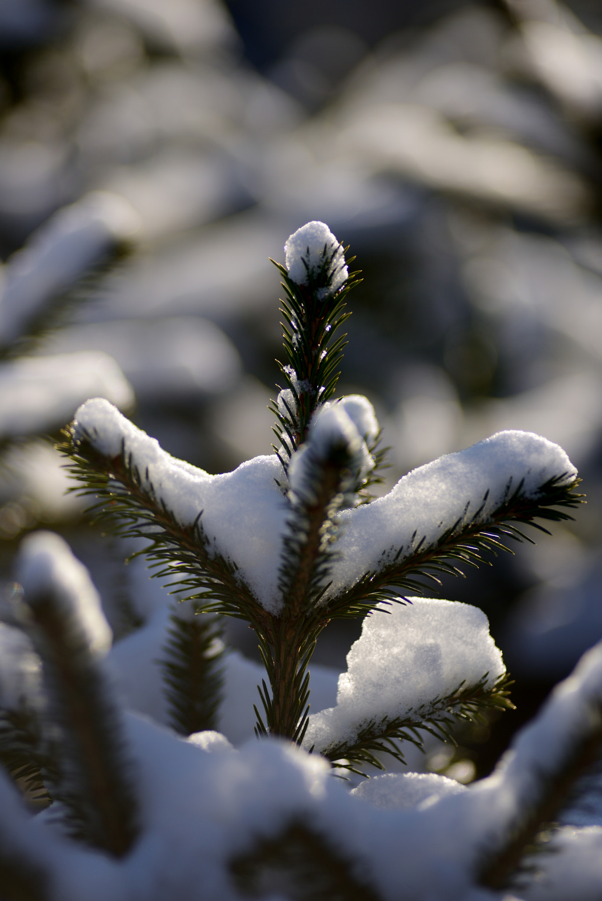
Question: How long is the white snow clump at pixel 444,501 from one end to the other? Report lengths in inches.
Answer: Around 3.2 inches, longest side.

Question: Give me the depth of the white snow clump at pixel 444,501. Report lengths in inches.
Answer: Approximately 9.3 inches.

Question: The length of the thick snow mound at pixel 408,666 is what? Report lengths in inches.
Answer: About 3.1 inches.

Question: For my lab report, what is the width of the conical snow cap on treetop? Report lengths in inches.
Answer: Probably around 0.7 inches.

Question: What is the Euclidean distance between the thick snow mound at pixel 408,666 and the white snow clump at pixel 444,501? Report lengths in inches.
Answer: The distance is about 2.6 inches.

